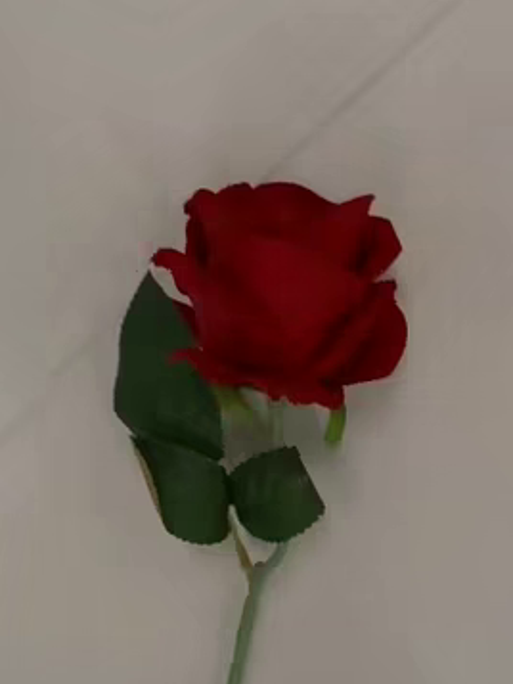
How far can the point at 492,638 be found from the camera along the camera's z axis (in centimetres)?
26.8

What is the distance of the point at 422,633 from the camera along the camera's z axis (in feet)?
0.91

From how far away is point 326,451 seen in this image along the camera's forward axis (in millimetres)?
282

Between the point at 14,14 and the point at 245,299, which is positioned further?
the point at 14,14

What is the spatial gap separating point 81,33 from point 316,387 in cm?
17.5

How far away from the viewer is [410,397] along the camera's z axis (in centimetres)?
27.0

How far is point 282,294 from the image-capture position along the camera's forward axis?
21.7cm

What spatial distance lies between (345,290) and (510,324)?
0.07 meters

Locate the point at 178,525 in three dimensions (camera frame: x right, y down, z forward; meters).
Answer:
(-0.028, 0.066, 0.266)

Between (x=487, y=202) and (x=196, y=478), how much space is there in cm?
13.7

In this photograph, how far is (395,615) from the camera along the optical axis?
27.9 cm

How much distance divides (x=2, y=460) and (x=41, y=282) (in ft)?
0.27

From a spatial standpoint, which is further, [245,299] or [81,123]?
[81,123]

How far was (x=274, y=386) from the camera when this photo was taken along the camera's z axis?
0.712 feet

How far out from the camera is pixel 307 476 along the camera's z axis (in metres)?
0.27

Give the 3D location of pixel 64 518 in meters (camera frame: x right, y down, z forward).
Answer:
(-0.084, 0.077, 0.322)

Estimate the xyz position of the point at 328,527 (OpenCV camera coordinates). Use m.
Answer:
(0.027, 0.071, 0.284)

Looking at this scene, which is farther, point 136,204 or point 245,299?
point 136,204

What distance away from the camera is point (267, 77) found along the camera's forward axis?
0.28 metres

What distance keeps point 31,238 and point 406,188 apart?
153mm

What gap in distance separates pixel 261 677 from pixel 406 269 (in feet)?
0.57
